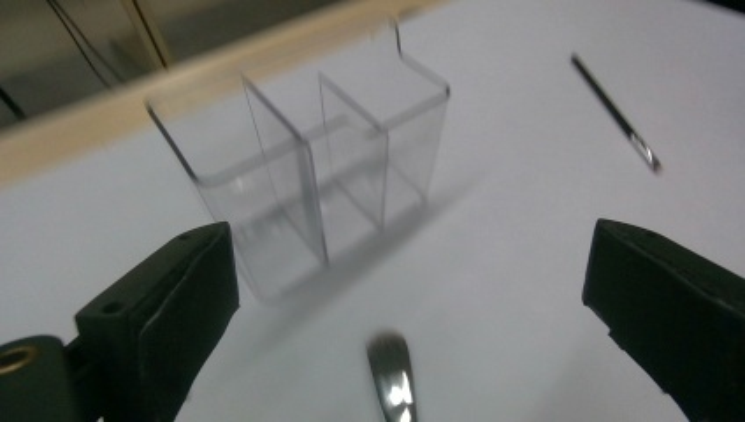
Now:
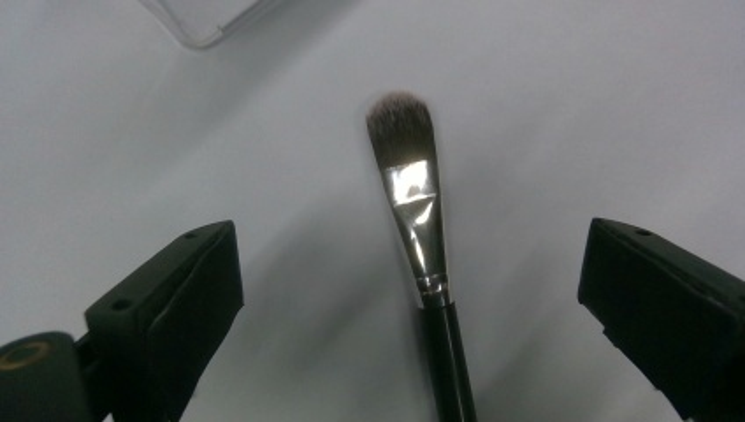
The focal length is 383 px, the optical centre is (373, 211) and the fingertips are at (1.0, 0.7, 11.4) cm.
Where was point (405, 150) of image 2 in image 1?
[391, 364]
